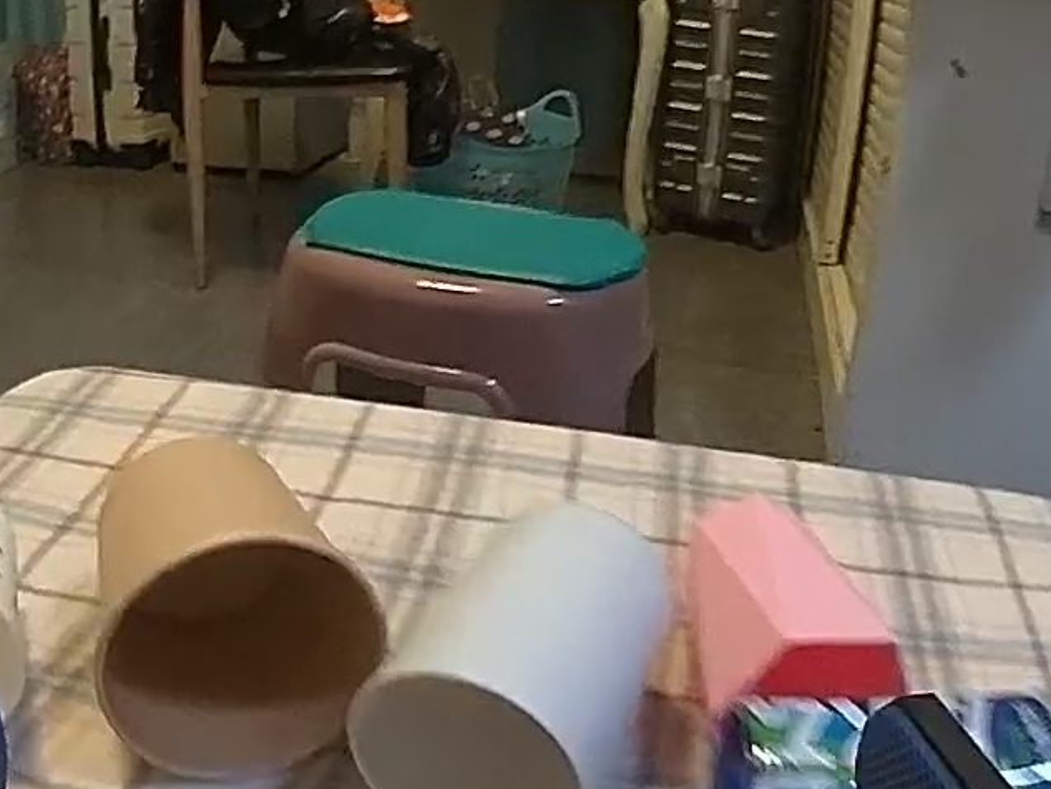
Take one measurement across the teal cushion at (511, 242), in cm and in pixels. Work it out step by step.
Physical size ≈ 31.1 cm
Endpoints: (313, 213), (645, 263)
Size in pixels = √((645 − 313)² + (263 − 213)²) = 336 px
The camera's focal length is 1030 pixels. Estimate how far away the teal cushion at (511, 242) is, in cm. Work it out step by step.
Depth = focal length × physical size / size in pixels = 1030 × 31.1 / 336 = 95.3 cm
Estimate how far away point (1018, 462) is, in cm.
125.6
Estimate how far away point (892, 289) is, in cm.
121.2
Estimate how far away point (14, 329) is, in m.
1.85
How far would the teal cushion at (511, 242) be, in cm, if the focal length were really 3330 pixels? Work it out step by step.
Depth = focal length × physical size / size in pixels = 3330 × 31.1 / 336 = 308.2 cm
